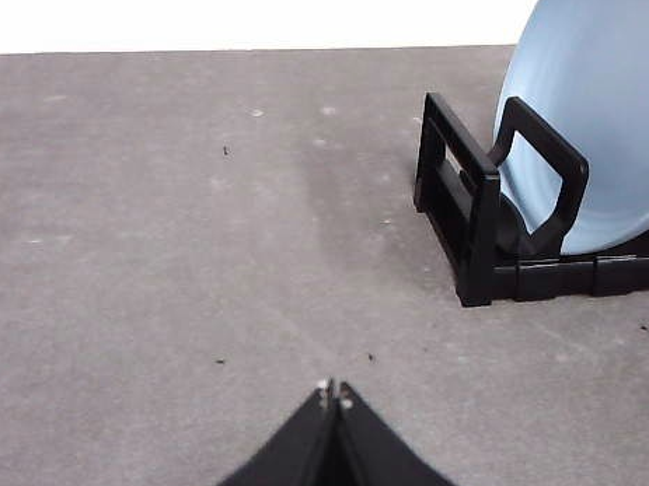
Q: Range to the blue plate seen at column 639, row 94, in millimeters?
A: Approximately 342 mm.
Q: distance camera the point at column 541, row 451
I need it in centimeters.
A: It's 26.1 cm away.
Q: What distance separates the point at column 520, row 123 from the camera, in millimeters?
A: The point at column 520, row 123 sits about 386 mm away.
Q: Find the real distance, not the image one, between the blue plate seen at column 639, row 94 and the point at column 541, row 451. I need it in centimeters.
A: It's about 20.0 cm.
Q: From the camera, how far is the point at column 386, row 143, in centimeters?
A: The point at column 386, row 143 sits about 52.0 cm away.
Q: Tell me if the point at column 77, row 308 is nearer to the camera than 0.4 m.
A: Yes.
